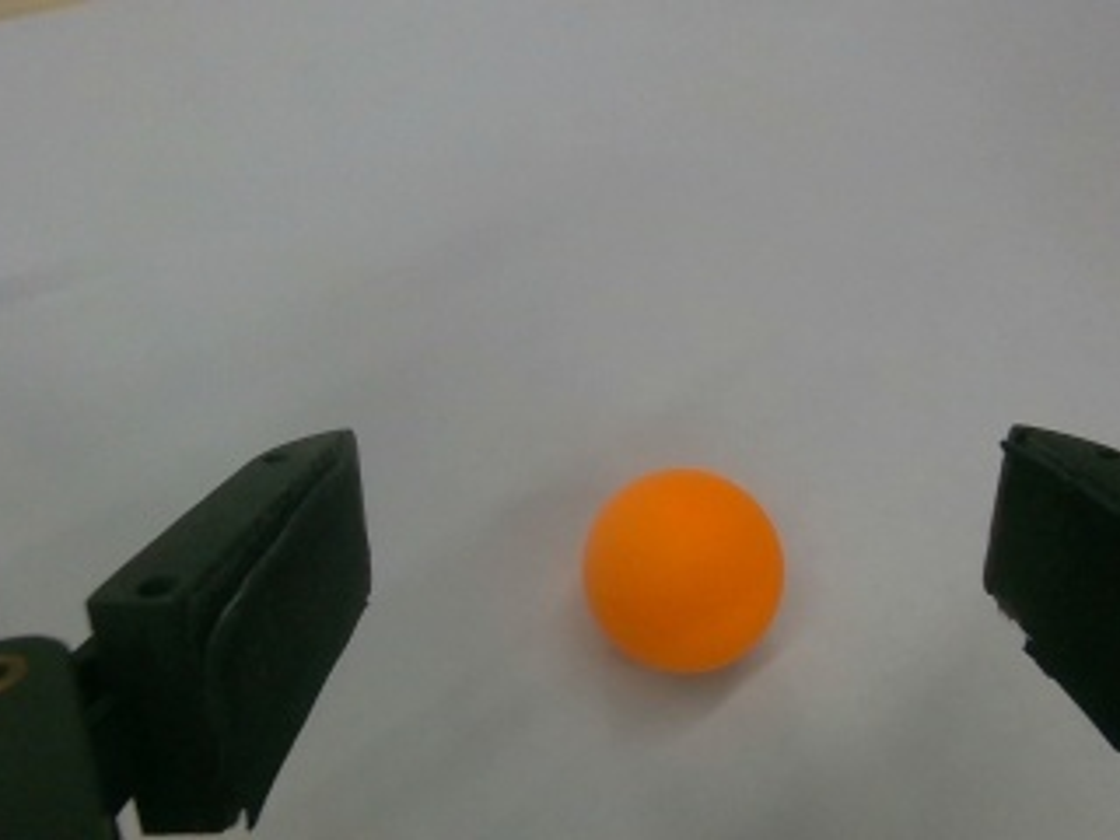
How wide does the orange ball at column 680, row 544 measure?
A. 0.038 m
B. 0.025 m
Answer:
A
